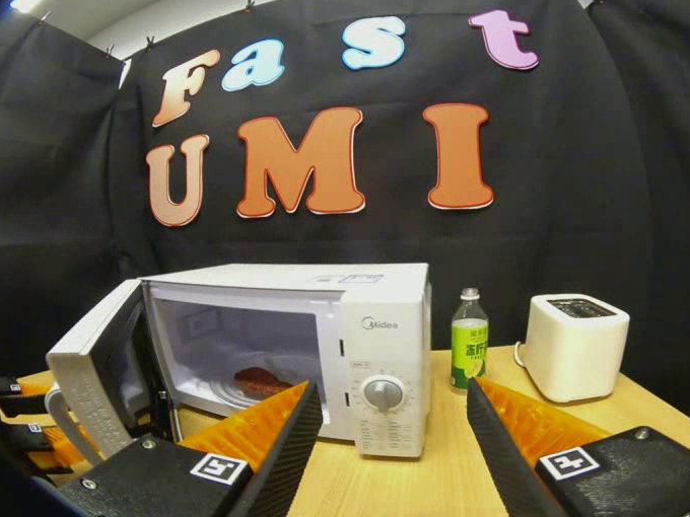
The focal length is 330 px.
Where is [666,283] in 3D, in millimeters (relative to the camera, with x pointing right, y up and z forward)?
(794, -92, 507)

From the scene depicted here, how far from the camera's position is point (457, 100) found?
27.36 inches

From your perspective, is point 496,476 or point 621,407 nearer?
point 496,476

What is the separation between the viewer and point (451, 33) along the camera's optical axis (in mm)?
674

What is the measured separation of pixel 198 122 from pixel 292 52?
0.390m

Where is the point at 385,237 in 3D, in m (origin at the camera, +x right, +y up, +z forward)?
(0.096, 0.056, 0.773)

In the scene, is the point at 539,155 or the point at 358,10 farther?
the point at 358,10

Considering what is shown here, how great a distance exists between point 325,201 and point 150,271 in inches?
28.88

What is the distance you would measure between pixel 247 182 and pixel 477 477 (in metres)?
0.887

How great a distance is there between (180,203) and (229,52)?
0.615 m

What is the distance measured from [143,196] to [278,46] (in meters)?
0.735

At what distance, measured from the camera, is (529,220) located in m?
0.680

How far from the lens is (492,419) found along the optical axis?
10.3 cm

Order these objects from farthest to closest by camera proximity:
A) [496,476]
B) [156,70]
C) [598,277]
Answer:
[156,70] > [598,277] > [496,476]

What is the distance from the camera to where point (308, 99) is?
79.0cm

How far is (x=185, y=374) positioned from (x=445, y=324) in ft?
1.956

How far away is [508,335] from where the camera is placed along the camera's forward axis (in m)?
0.716

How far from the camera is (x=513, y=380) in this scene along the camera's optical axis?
1.596 ft

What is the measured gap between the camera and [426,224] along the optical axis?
0.745 m

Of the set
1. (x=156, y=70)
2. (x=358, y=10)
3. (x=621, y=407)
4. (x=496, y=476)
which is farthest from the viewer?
(x=156, y=70)

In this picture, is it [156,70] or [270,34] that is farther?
[156,70]

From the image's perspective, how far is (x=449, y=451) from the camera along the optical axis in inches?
12.87

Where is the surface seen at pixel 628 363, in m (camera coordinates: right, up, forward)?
(0.787, -0.367, 0.610)
